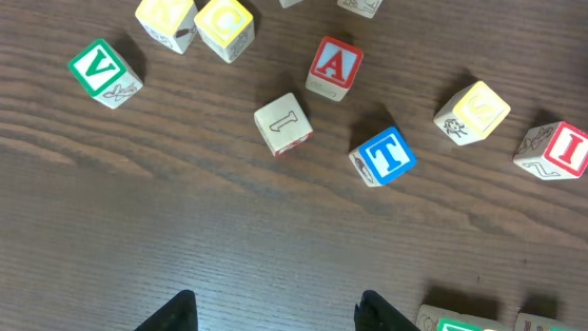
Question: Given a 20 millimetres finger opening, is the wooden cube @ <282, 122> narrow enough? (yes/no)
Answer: no

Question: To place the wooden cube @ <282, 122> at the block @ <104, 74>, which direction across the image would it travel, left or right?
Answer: left

